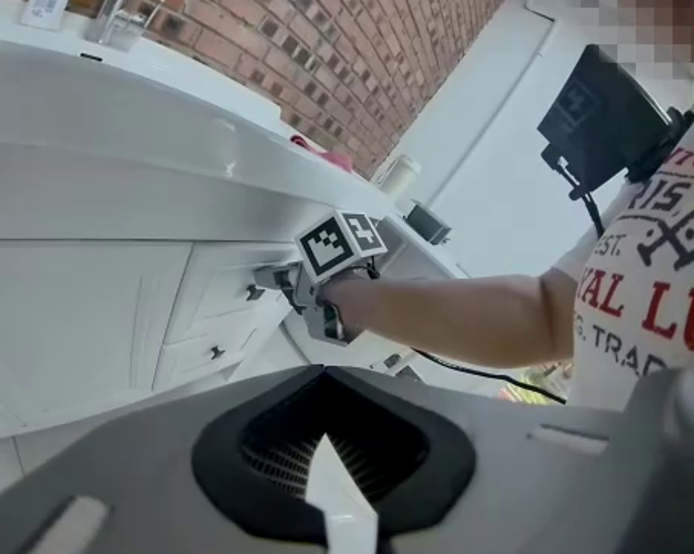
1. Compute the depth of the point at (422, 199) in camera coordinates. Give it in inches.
58.8 in
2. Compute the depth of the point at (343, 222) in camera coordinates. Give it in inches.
9.8 in
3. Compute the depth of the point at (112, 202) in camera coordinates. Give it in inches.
4.8 in
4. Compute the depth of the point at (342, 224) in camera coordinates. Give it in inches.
9.8 in
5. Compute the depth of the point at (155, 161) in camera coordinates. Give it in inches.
4.7 in
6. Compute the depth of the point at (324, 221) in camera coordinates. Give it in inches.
10.1 in
